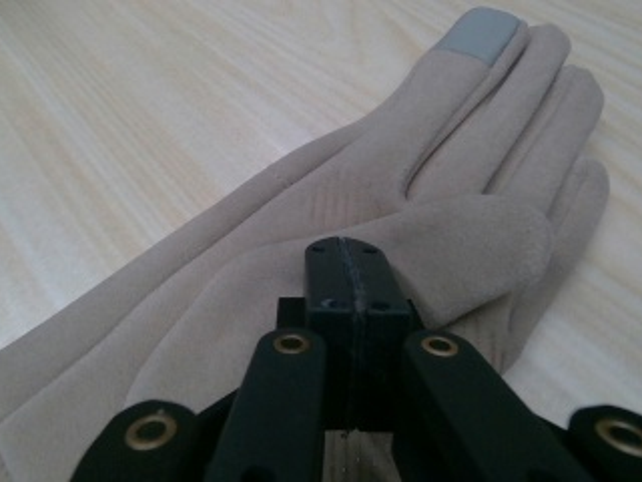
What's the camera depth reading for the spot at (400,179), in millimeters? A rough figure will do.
The spot at (400,179) sits about 101 millimeters away.
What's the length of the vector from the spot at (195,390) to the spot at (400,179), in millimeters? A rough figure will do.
Around 63 millimeters.
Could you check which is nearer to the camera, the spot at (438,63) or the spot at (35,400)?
Going with the spot at (35,400).
